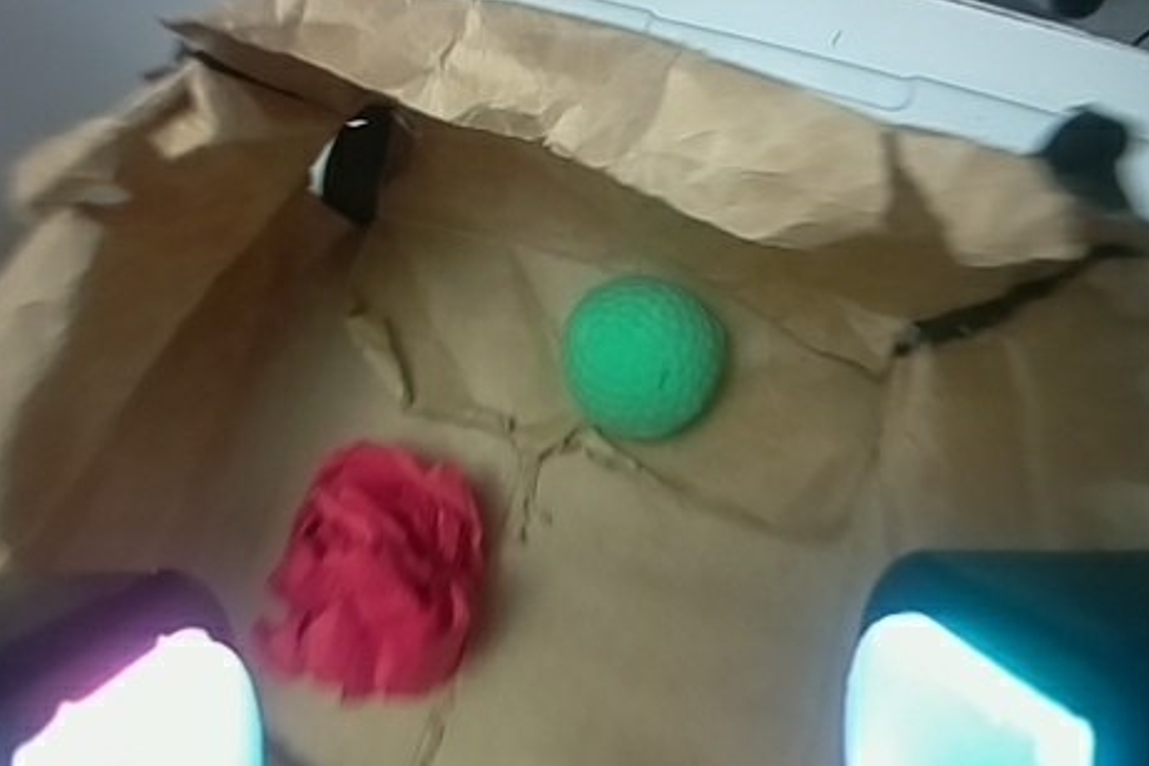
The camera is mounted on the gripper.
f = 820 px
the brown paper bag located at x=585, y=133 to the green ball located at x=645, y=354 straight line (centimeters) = 7.8
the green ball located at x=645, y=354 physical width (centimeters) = 3.8
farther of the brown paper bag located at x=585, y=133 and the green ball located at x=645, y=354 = green ball
